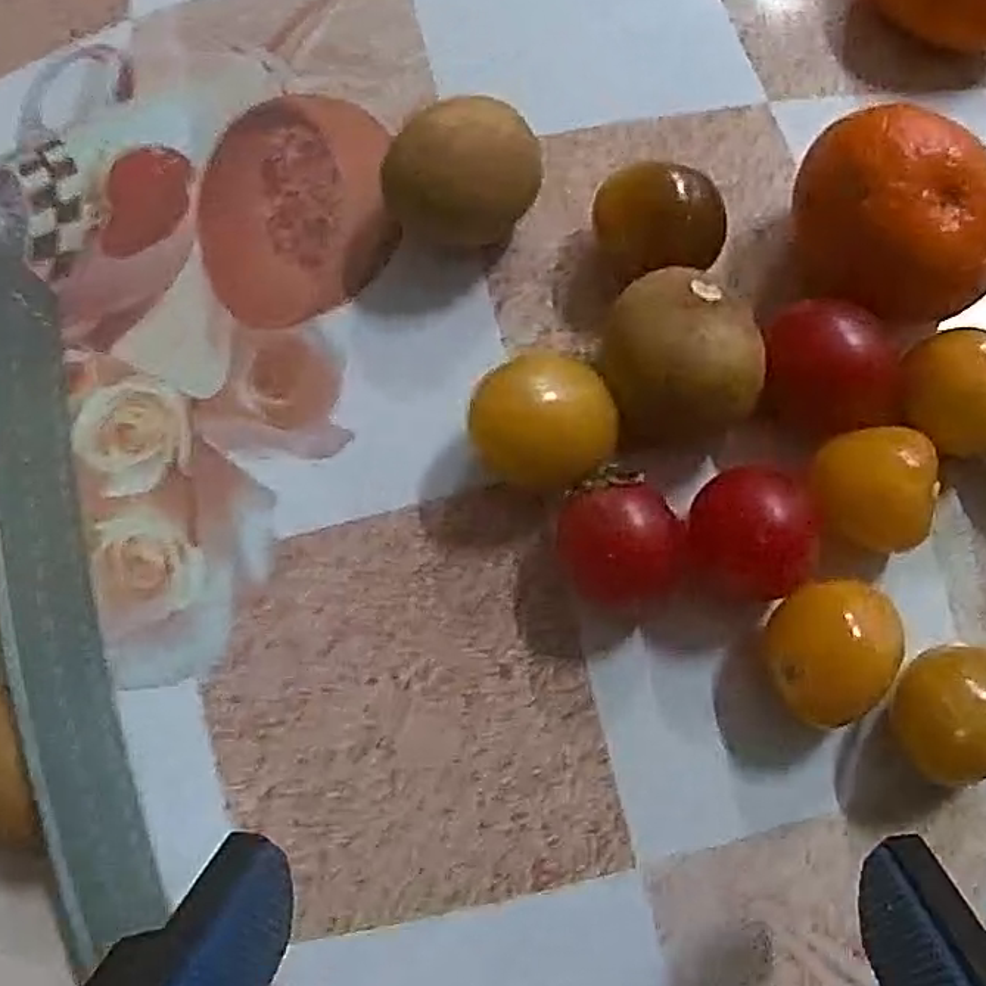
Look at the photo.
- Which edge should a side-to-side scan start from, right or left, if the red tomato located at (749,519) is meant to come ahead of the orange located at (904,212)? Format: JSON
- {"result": "left"}
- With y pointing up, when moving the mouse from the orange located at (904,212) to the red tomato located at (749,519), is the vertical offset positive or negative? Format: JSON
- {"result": "negative"}
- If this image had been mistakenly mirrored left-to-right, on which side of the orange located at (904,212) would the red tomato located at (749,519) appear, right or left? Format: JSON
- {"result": "right"}
